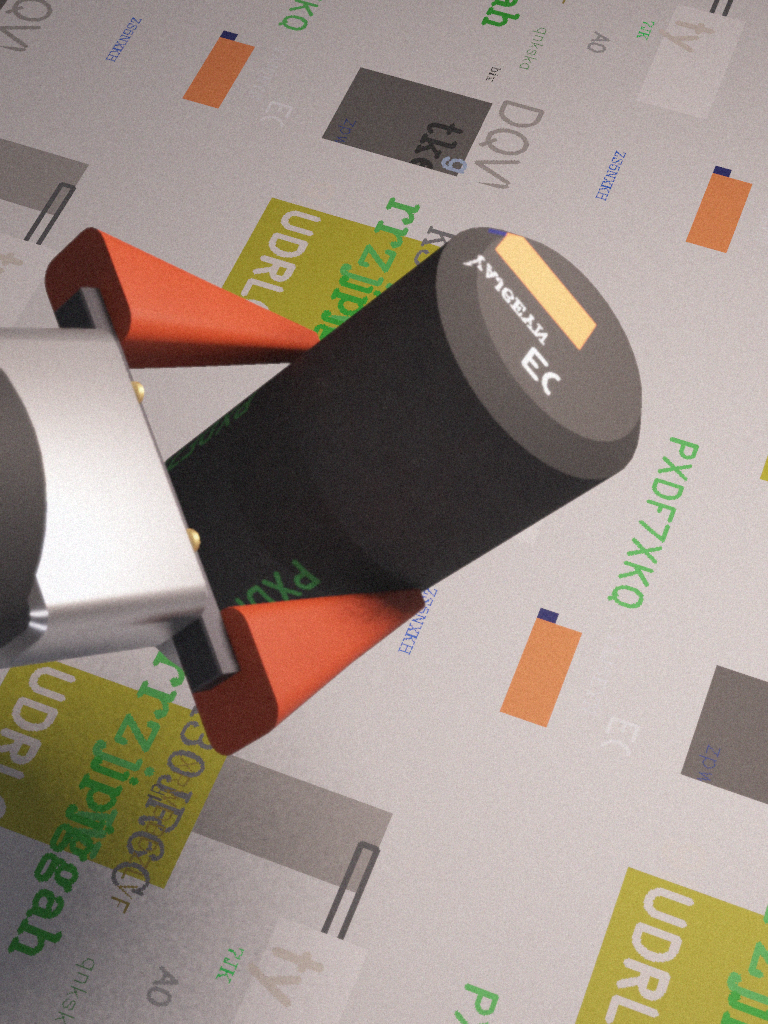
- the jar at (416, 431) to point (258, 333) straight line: 2.2 inches
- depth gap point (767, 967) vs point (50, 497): 7.5 inches
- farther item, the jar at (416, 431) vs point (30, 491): The jar at (416, 431)
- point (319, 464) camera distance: 15.8 inches
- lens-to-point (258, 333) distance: 16.5 inches
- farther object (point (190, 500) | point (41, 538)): Point (190, 500)
